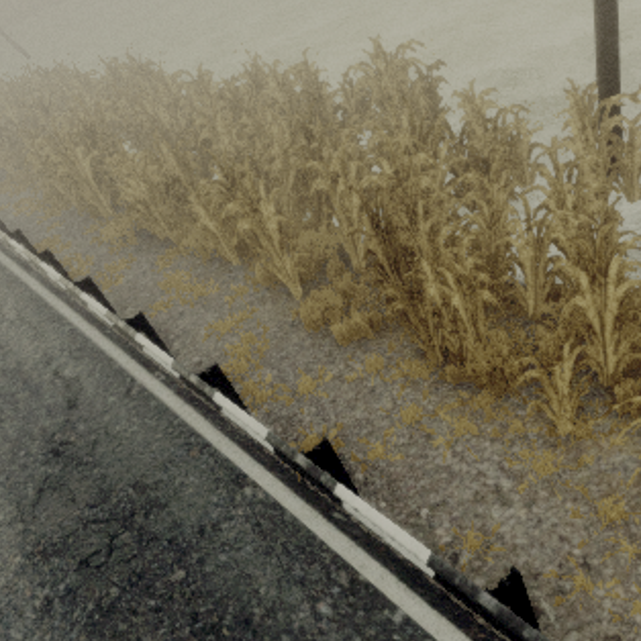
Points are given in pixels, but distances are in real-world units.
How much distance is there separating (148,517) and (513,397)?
13.0 ft

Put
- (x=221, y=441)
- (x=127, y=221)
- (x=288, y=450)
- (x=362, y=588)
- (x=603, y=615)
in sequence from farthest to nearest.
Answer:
(x=127, y=221), (x=221, y=441), (x=288, y=450), (x=362, y=588), (x=603, y=615)

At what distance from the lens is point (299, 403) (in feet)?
25.0

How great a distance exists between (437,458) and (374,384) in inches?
54.5

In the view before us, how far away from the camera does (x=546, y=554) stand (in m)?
5.10

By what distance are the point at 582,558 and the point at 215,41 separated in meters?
26.4

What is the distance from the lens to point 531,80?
13.1 metres

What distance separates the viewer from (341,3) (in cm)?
2435

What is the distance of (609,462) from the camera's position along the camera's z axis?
18.1 ft

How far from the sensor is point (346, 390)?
7475mm

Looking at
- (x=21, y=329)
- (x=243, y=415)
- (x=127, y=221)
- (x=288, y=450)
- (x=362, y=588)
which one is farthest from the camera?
(x=127, y=221)

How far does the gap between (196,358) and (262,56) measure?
645 inches

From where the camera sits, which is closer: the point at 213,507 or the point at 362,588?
the point at 362,588

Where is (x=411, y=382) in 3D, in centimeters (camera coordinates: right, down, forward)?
(102, 71, 718)

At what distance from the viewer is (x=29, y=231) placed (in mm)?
15767

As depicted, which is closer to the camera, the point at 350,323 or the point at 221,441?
the point at 221,441

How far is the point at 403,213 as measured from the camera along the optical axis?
748 cm

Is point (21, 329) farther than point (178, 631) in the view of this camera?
Yes

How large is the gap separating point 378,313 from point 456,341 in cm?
118

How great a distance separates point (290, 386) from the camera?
25.9 feet

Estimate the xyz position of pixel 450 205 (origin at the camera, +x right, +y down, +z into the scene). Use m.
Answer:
(1.72, -1.50, 8.64)
